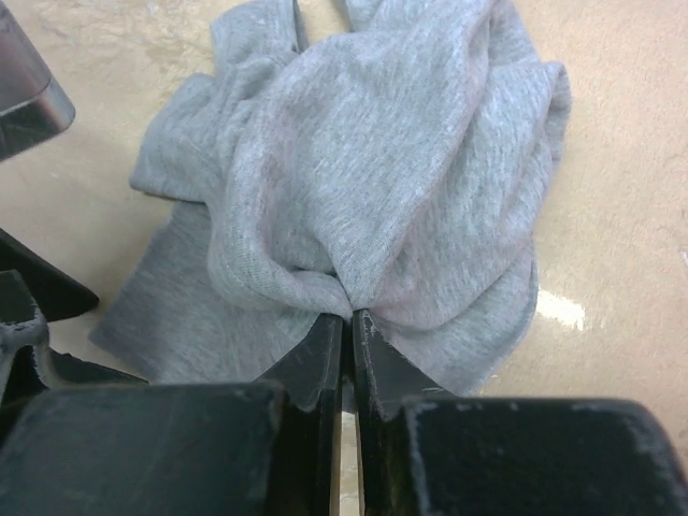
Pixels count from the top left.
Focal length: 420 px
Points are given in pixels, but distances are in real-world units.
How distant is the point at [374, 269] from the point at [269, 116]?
0.071m.
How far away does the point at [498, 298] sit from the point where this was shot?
0.192m.
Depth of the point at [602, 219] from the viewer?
0.216m.
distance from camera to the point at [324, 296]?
0.139m.
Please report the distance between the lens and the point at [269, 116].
0.159m.
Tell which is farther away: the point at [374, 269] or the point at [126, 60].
The point at [126, 60].
